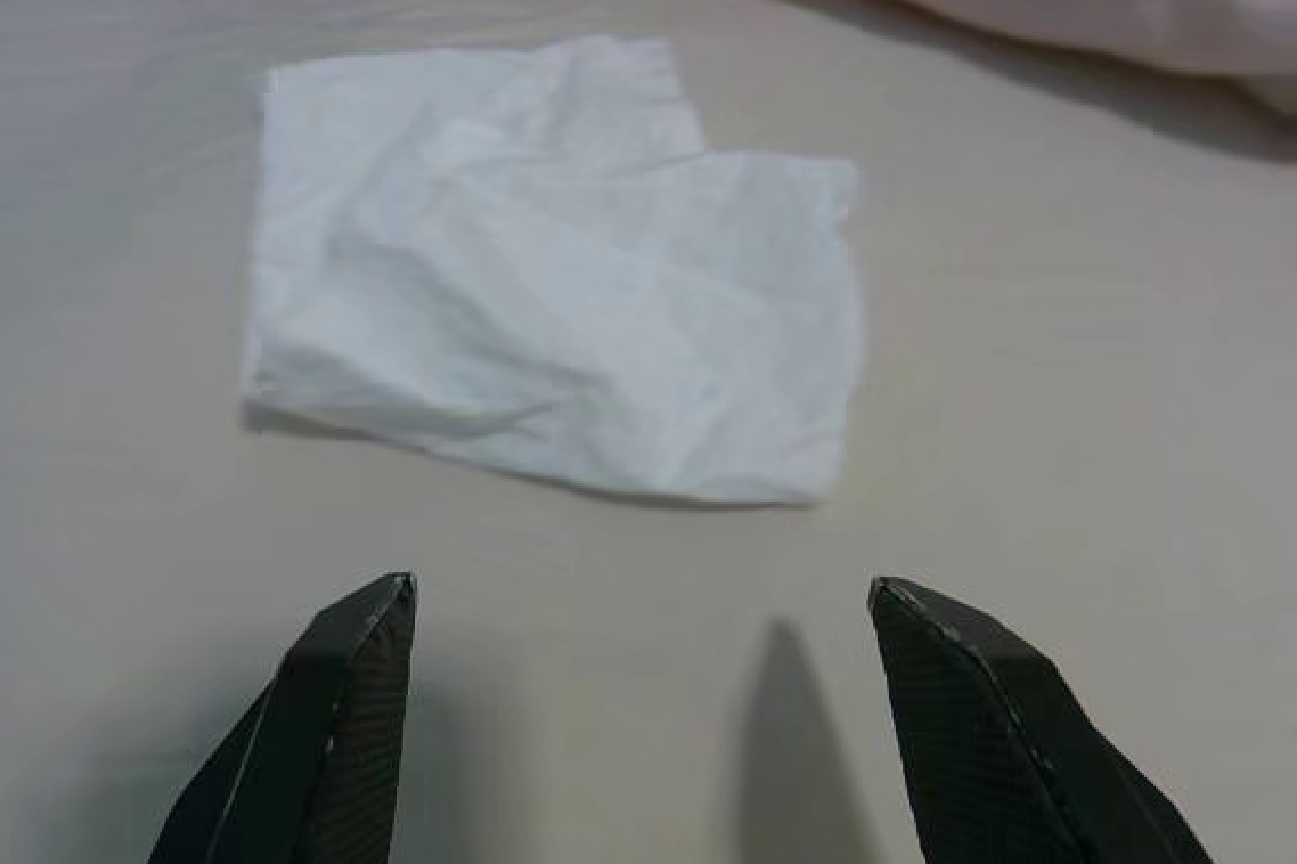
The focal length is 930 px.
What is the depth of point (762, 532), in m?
0.15
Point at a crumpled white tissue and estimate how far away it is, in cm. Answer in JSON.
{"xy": [552, 267], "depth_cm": 16.6}
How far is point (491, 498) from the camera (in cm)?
15.6
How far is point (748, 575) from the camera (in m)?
0.14
